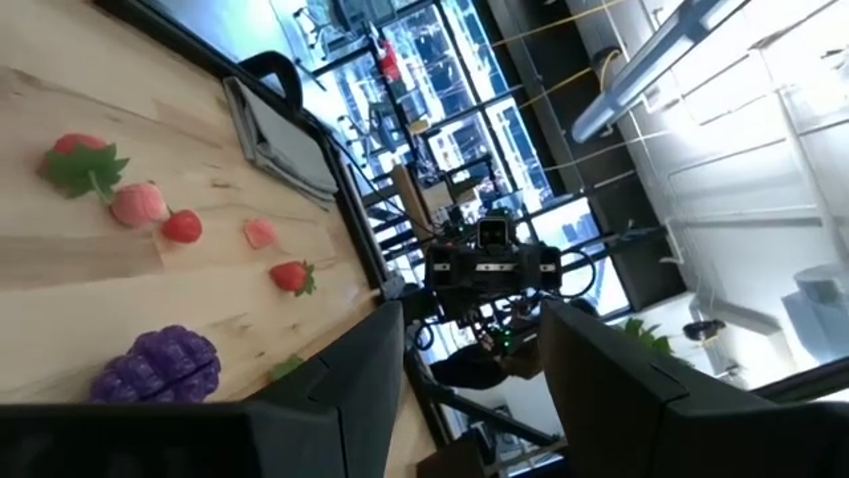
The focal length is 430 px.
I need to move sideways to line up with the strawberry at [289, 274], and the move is 15.3 cm left.
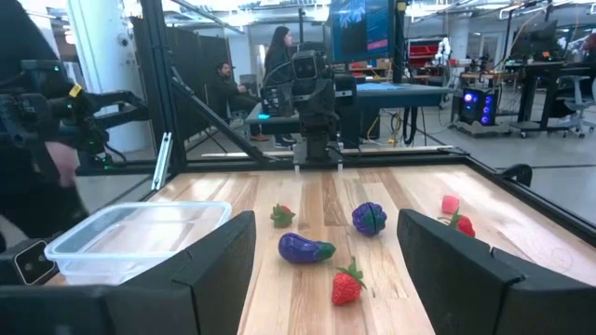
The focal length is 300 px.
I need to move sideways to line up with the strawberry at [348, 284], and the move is 4.1 cm right.
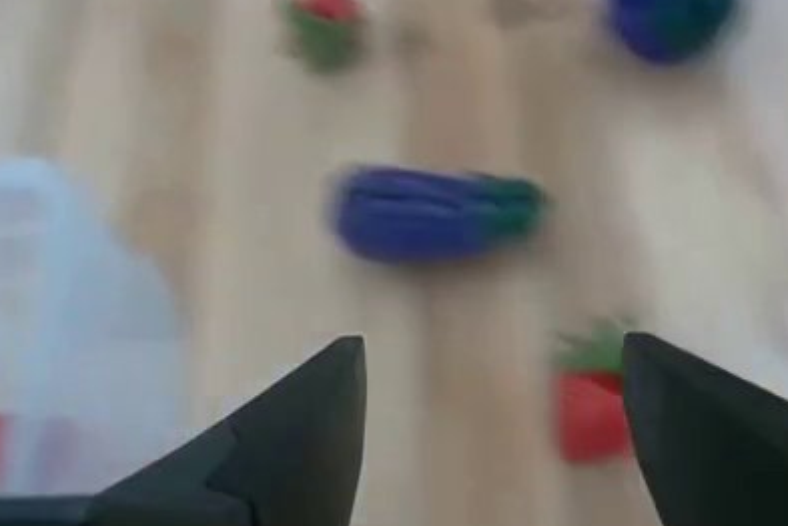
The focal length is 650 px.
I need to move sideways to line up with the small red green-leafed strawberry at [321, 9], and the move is 5.7 cm left.
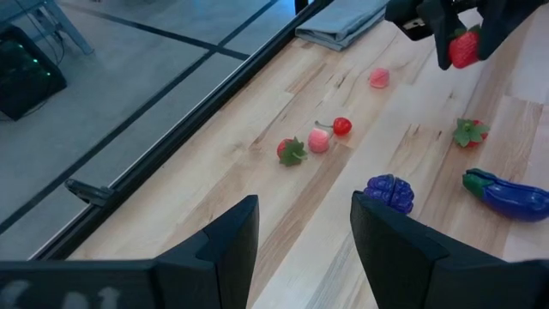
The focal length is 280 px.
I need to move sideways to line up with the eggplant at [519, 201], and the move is 21.9 cm right.
